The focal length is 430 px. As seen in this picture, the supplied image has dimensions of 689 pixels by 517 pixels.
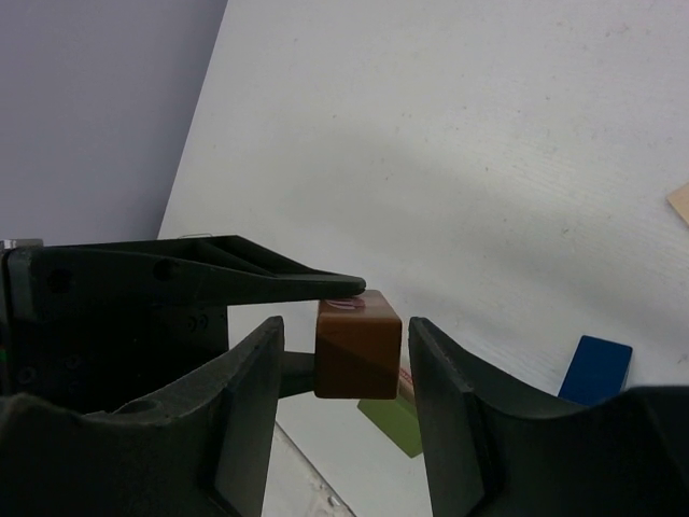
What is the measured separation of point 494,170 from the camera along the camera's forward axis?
32.5 cm

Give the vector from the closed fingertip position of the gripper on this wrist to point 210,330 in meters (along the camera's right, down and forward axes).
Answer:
(-0.068, 0.013, 0.055)

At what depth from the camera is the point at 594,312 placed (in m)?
0.274

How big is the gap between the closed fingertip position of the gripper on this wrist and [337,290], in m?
0.026

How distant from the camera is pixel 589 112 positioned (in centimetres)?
28.4

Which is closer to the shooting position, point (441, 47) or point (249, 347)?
point (249, 347)

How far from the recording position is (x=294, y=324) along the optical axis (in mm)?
455

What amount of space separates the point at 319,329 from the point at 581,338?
209 millimetres

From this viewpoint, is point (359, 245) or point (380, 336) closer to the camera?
point (380, 336)

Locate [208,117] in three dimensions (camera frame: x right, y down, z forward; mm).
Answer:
(-211, -214, 613)

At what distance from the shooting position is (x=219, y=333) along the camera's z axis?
0.686ft

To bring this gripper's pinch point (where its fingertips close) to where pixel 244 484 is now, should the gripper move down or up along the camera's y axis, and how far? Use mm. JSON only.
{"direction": "down", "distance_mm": 30}

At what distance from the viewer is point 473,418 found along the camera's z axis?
7.3 centimetres

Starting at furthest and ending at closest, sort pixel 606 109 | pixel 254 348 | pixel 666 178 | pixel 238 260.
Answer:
pixel 606 109
pixel 666 178
pixel 238 260
pixel 254 348

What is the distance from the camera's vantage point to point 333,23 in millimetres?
454

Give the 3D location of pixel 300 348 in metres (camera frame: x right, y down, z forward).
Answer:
(-0.055, 0.087, 0.446)

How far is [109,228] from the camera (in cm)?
66.7

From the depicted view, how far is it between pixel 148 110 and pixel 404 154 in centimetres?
44.5

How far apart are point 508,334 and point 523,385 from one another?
0.786 ft

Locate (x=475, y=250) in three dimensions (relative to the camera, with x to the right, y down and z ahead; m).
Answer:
(0.095, -0.012, 0.330)

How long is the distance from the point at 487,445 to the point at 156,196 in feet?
2.383

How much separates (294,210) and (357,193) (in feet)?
0.299

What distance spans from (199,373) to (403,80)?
0.361 m

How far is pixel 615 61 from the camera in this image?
27.6 cm

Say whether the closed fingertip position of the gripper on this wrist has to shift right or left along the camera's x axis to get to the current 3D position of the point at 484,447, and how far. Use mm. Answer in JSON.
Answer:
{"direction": "right", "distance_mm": 22}

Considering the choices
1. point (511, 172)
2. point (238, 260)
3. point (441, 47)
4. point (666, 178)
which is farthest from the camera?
point (441, 47)
